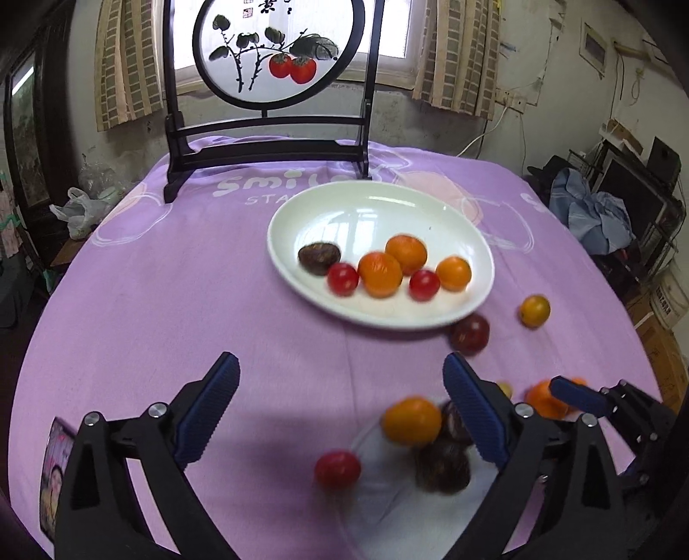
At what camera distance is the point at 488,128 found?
90.2 cm

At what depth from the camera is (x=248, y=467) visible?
146 mm

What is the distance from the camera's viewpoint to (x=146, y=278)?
9.76 inches

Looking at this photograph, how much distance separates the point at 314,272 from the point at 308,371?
98 mm

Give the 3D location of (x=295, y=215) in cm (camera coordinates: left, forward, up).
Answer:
(5.5, 31.6, 8.4)

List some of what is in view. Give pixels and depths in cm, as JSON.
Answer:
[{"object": "white plate", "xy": [430, 207], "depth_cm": 35.3}, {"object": "dark brown fruit", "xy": [320, 257], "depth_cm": 25.3}]

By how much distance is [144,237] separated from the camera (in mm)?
293

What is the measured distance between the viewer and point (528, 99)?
0.78 m

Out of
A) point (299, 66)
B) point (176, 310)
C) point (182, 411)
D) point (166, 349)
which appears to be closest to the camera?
point (182, 411)

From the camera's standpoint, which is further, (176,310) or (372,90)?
(372,90)

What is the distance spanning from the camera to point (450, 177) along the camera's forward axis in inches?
18.02

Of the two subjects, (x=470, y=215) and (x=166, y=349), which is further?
(x=470, y=215)

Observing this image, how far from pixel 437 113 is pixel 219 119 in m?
0.90

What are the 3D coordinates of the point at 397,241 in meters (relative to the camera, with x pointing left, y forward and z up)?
(-0.058, 0.262, 0.043)

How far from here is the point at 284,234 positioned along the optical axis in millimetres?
291

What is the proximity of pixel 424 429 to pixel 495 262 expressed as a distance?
25.6 centimetres

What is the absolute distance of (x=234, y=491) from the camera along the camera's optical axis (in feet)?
0.43

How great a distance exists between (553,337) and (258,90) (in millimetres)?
549
